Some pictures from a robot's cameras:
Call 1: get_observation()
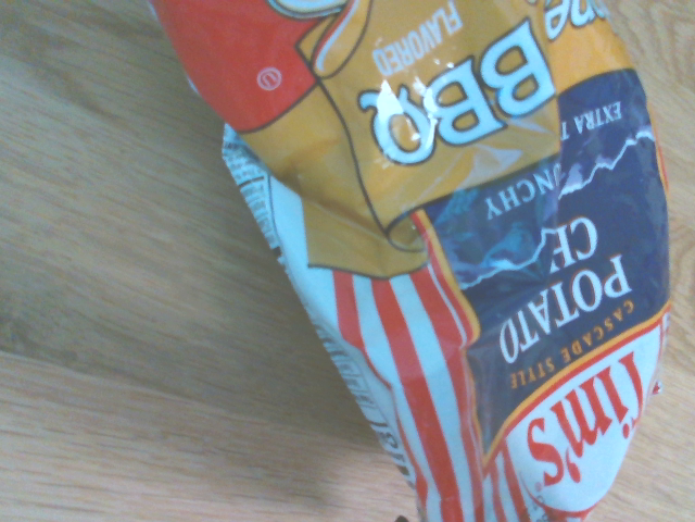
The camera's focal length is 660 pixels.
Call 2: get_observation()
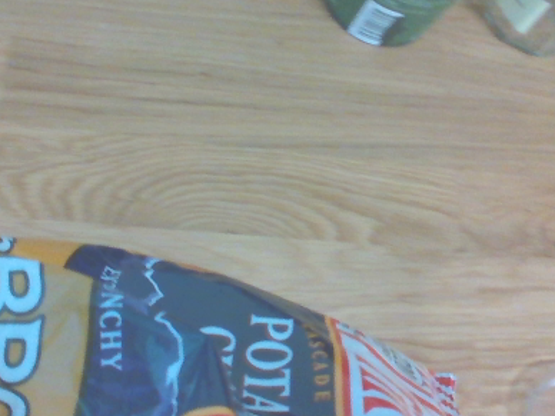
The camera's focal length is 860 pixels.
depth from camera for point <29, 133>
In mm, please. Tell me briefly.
I'd estimate 425 mm.
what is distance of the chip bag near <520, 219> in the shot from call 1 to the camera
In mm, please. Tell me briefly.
The camera is 132 mm from the chip bag near <520, 219> in the shot from call 1.
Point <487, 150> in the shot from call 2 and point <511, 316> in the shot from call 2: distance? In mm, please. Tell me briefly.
Roughly 99 mm.
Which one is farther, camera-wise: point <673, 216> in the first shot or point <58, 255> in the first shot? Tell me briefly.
My answer is point <673, 216> in the first shot.
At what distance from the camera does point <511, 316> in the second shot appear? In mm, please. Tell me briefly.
Close to 470 mm.
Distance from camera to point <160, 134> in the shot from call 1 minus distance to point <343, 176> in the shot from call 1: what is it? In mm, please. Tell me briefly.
24 mm behind.
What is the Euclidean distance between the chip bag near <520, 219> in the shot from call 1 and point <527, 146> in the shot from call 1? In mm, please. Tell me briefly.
Estimated: 14 mm.
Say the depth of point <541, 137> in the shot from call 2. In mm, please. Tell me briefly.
Somewhere near 527 mm.
